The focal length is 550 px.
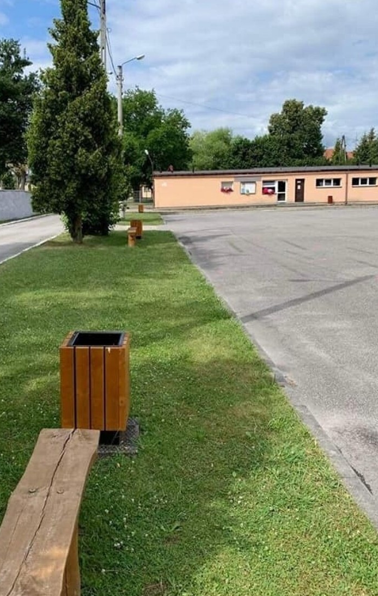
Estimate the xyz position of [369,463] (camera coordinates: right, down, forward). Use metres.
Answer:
(1.17, 1.07, 3.57)

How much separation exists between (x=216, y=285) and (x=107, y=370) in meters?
6.80

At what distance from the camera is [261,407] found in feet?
14.5

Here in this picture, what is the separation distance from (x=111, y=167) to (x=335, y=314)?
10289mm

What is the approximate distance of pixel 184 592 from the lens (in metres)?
2.40

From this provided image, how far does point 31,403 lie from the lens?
4.48 meters

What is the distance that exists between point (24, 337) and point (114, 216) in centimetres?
1355

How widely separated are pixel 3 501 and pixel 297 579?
1.65 m

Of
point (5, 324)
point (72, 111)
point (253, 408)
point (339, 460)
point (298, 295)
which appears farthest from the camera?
point (72, 111)

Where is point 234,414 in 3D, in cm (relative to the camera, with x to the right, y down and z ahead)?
(35, 90, 426)

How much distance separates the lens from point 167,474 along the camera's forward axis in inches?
133

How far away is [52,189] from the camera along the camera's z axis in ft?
52.8

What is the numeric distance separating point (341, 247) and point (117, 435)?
13718 mm

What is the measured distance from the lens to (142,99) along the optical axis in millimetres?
64481

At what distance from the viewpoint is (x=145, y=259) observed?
45.0ft

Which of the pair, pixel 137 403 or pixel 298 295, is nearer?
pixel 137 403

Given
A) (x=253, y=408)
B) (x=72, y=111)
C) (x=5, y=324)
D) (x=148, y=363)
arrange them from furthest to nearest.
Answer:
1. (x=72, y=111)
2. (x=5, y=324)
3. (x=148, y=363)
4. (x=253, y=408)

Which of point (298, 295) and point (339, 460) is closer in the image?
point (339, 460)

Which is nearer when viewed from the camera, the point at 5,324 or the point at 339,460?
the point at 339,460

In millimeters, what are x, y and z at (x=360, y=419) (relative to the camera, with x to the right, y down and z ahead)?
(1334, 940, 4268)

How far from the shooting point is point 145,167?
2456 inches

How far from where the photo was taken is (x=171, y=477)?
3342 mm

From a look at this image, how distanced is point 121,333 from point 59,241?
15495 mm
